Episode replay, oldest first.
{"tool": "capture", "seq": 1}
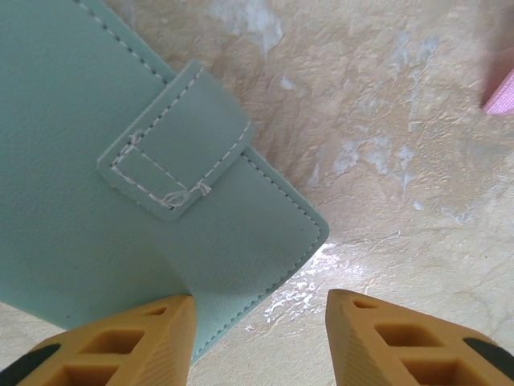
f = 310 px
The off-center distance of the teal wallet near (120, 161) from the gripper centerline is 3.0 centimeters to the left.
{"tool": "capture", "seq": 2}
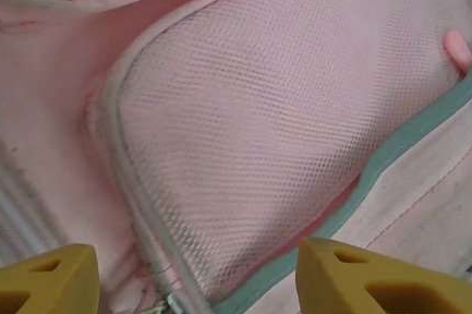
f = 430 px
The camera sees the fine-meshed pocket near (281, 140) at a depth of 15.8 centimeters.
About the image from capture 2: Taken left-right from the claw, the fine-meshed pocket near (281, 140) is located 3.3 centimeters to the right.
